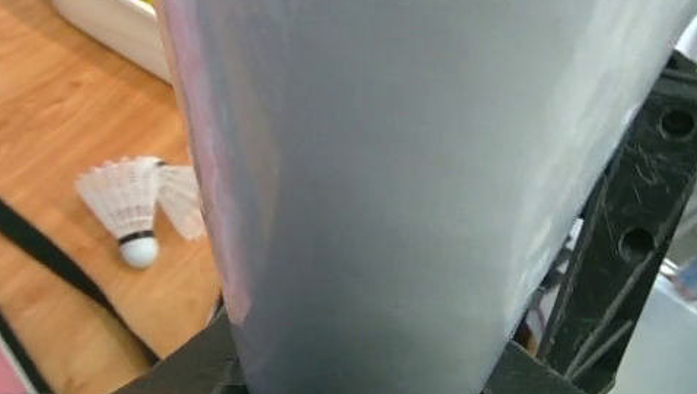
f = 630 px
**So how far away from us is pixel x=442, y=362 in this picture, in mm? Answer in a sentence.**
Pixel x=442, y=362 appears at a camera distance of 73 millimeters.

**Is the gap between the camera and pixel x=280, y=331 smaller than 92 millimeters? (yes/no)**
yes

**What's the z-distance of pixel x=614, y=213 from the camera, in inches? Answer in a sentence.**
From the viewpoint of this photo, pixel x=614, y=213 is 6.7 inches away.

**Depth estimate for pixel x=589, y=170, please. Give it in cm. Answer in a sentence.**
Pixel x=589, y=170 appears at a camera distance of 6.2 centimeters.

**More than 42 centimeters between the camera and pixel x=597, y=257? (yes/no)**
no

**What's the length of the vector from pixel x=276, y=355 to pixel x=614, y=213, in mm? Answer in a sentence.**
A string stretched from pixel x=276, y=355 to pixel x=614, y=213 would measure 125 millimeters.

